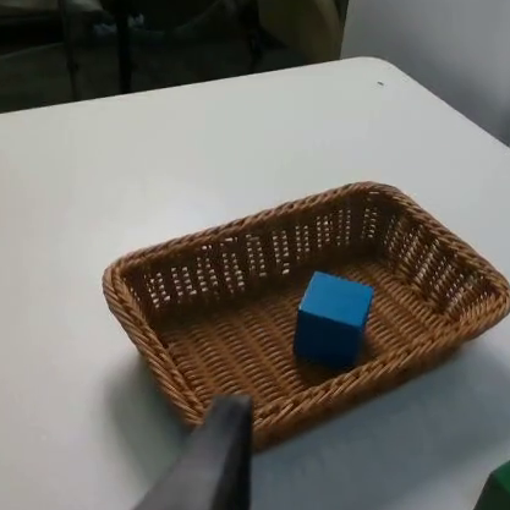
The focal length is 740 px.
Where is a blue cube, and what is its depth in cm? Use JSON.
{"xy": [333, 318], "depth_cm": 56.4}
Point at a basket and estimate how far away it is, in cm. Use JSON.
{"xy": [185, 263], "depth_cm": 61.7}
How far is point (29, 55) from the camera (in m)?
2.567
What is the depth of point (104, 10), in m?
2.552
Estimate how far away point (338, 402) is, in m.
0.580
